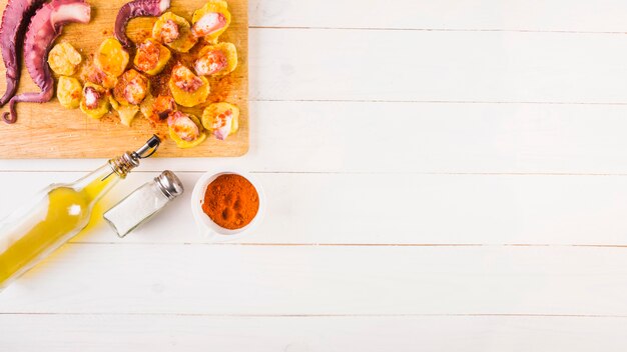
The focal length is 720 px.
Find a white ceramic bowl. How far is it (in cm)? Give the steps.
Location: (209, 223)
Opposite edges: (194, 218), (263, 194)
Apparent size = √((263 − 194)² + (218 − 194)²) = 73 px
Physical size ≈ 8.5 cm
Depth = focal length × physical size ÷ apparent size = 720 × 8.5 ÷ 73 = 83.8 cm
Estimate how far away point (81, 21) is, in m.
0.843
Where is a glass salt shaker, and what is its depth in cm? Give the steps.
Location: (143, 203)
Opposite edges: (111, 226), (178, 179)
Apparent size = √((178 − 111)² + (226 − 179)²) = 82 px
Physical size ≈ 9.6 cm
Depth = focal length × physical size ÷ apparent size = 720 × 9.6 ÷ 82 = 84.3 cm
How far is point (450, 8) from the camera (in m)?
0.890
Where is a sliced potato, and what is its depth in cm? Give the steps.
Location: (179, 34)
Opposite edges: (156, 20), (193, 45)
Apparent size = √((193 − 156)² + (45 − 20)²) = 45 px
Physical size ≈ 5.2 cm
Depth = focal length × physical size ÷ apparent size = 720 × 5.2 ÷ 45 = 83.2 cm
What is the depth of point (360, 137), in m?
0.888
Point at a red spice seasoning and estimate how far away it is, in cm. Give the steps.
Location: (230, 201)
Opposite edges: (206, 188), (255, 214)
Apparent size = √((255 − 206)² + (214 − 188)²) = 55 px
Physical size ≈ 6.4 cm
Depth = focal length × physical size ÷ apparent size = 720 × 6.4 ÷ 55 = 83.8 cm
